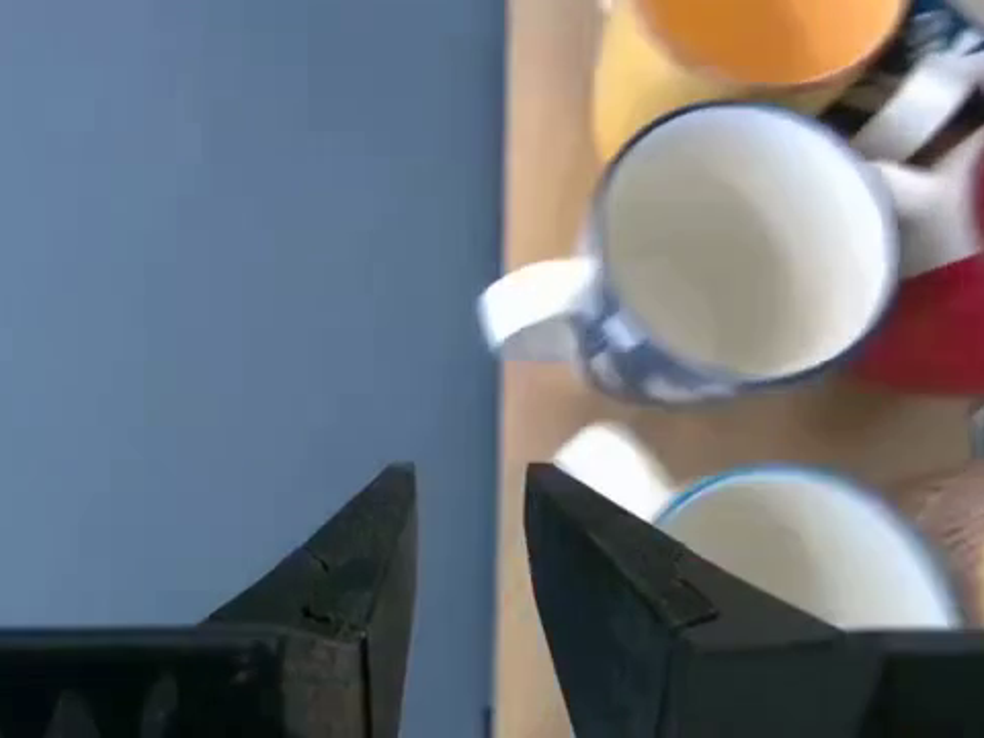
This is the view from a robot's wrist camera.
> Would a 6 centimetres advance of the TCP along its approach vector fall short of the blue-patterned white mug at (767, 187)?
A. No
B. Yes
B. Yes
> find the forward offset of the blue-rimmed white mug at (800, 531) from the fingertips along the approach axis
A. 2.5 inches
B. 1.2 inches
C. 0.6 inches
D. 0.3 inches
A. 2.5 inches
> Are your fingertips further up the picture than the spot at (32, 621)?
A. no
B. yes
B. yes
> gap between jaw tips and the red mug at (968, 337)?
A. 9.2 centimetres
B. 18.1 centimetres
B. 18.1 centimetres
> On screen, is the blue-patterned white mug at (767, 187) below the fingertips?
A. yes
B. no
B. no
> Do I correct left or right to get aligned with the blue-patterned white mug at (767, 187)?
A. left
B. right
B. right
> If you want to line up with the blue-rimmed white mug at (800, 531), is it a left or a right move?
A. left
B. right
B. right
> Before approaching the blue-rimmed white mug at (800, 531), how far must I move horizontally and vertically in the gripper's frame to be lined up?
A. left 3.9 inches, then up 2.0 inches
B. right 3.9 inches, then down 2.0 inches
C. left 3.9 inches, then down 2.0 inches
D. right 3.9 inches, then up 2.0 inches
B. right 3.9 inches, then down 2.0 inches
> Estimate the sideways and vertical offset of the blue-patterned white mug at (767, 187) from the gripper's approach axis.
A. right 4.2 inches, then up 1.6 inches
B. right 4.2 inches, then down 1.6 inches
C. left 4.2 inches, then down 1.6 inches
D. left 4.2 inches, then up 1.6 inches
A. right 4.2 inches, then up 1.6 inches
